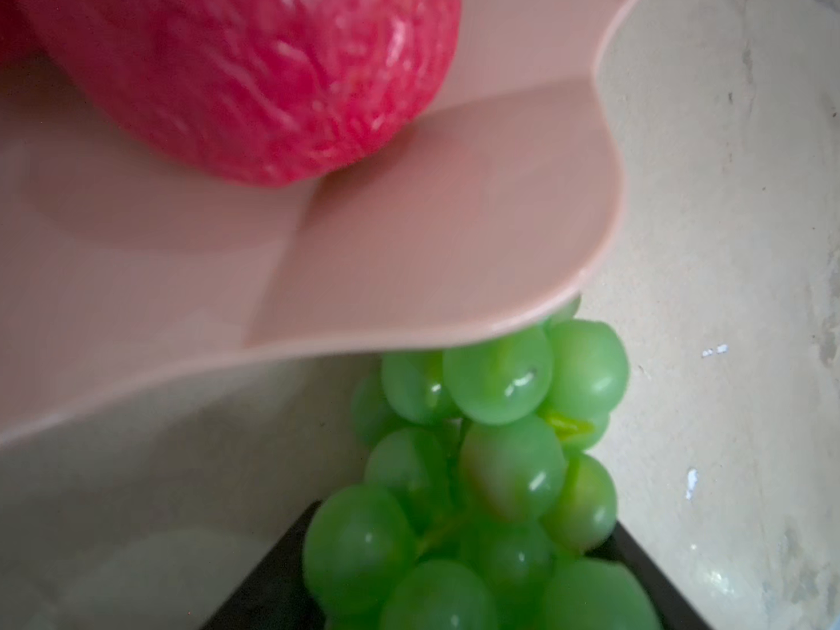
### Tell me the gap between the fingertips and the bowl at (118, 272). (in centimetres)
8.3 cm

